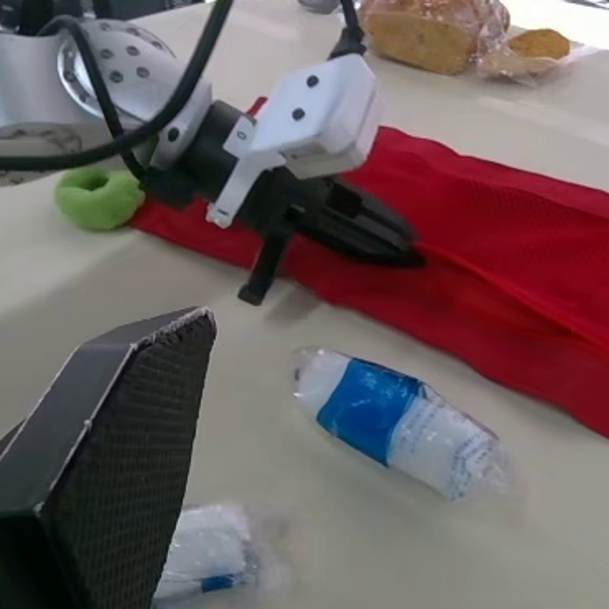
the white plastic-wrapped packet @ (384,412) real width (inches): 1.4
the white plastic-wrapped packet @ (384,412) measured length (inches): 4.1
